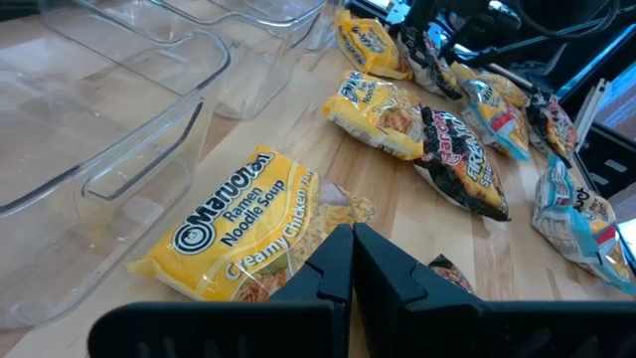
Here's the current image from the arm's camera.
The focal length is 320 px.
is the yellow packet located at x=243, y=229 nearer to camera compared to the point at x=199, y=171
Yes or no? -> yes
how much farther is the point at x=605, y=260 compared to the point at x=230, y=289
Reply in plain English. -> 16.2 centimeters more distance.
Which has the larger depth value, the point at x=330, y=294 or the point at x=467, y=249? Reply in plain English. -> I'd go with the point at x=467, y=249.
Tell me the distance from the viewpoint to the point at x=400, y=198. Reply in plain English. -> That's 32.9 centimeters.
